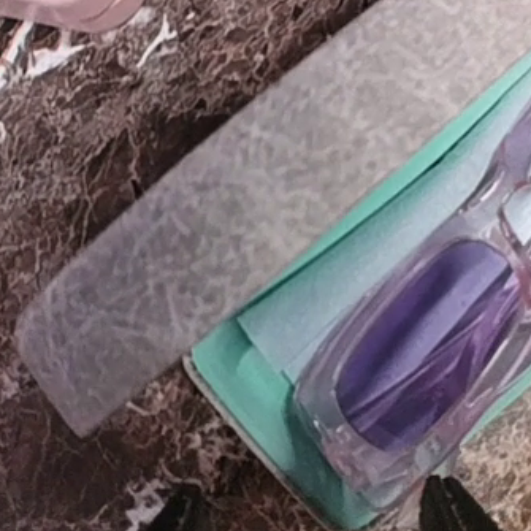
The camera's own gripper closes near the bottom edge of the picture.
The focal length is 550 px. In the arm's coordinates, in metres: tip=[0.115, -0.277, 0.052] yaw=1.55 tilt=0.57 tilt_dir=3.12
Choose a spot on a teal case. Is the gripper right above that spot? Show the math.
Teal case: pixel (251, 393)
Spot straight below the gripper: (318, 456)
Gap right in the picture: about -0.016 m
Gap up in the picture: about 0.017 m
Picture right, in the arm's axes = (cos(yaw), sin(yaw)) = (cos(1.55), sin(1.55)) = (0.021, 1.000)
Picture up, in the arm's axes = (-sin(yaw), cos(yaw)) = (-1.000, 0.021)
Move = gap right * picture right + gap up * picture up = -0.016 * (0.021, 1.000) + 0.017 * (-1.000, 0.021) = (-0.017, -0.016) m
Target = tip + move = (0.115, -0.277) + (-0.017, -0.016) = (0.098, -0.293) m
Length of the move = sqrt((-0.017)^2 + (-0.016)^2) = 0.023 m
Lined up (within 0.02 m)? 0.023 >= 0.02, so no
